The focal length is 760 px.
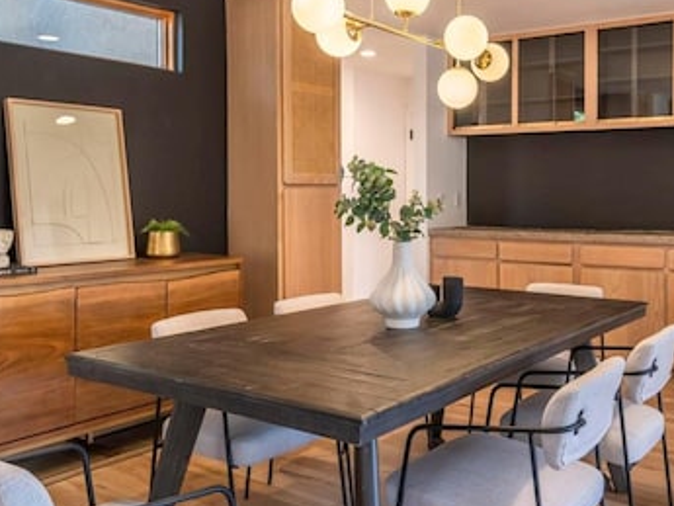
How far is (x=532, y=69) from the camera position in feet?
17.3

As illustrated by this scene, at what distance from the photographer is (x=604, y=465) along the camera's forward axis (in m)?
3.10

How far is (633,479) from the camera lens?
2988 millimetres

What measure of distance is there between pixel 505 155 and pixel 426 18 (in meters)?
1.35

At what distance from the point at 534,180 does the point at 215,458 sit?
13.0ft

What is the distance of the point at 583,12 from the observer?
4.70 metres

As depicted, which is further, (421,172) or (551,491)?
(421,172)

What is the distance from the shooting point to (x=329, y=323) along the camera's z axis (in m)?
2.64

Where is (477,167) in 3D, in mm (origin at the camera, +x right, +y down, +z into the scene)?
(1132, -691, 6012)

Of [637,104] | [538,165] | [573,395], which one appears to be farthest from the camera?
[538,165]

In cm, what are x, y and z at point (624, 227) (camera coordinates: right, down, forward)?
(207, -18, 529)

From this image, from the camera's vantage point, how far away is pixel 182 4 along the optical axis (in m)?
4.21

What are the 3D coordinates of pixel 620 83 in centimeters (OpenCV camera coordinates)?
(189, -113, 487)

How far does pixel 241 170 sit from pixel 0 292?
1.61 m

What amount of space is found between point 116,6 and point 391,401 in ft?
10.1

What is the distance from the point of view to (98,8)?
155 inches

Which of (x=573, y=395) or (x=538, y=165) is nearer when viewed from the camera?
(x=573, y=395)

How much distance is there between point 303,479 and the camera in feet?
10.5

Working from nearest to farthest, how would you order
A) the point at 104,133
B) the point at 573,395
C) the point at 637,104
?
the point at 573,395 → the point at 104,133 → the point at 637,104

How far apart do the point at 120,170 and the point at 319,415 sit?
2649 mm

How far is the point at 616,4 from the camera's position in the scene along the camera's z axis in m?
4.47

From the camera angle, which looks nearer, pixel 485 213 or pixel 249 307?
pixel 249 307

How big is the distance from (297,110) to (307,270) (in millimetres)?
910
